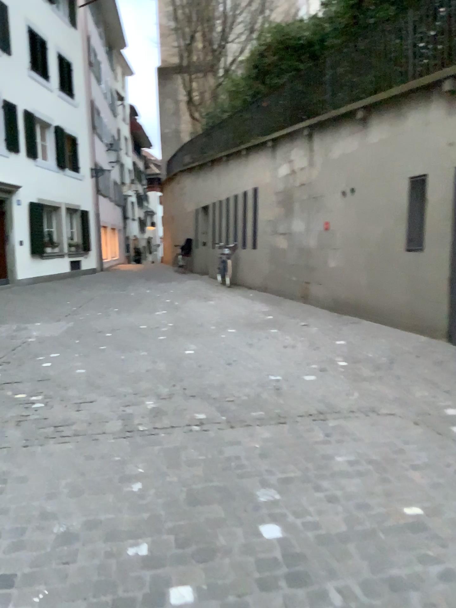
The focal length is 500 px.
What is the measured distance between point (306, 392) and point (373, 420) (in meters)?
0.85

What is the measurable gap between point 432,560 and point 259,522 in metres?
0.75

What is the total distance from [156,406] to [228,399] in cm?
60

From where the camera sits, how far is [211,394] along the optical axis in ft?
14.4

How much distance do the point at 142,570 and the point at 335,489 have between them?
3.49 ft

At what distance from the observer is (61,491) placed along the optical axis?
2.76 metres

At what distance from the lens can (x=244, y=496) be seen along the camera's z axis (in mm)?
2578

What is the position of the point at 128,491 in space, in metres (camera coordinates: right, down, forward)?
(-0.53, 1.05, 2.70)

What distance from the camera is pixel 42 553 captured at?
7.20 feet

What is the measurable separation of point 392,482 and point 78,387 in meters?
3.15

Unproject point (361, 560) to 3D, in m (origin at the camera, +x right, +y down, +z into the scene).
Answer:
(0.54, 1.07, 2.03)

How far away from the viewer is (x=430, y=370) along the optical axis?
15.7ft

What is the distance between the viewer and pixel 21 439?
141 inches

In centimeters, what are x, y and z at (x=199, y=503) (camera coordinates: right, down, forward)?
(-14, 104, 253)

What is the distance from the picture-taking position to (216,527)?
7.58 feet

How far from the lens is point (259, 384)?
4.60 meters

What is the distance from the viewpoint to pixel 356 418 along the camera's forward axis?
3619mm
